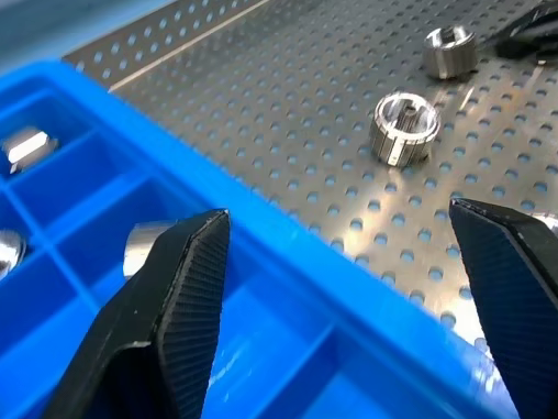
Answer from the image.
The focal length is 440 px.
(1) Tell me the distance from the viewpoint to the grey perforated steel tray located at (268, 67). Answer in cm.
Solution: 37.8
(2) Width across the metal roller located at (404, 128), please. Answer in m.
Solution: 0.038
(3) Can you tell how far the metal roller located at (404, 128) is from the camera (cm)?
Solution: 27.1
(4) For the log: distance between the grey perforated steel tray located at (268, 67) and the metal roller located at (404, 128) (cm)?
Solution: 15.3
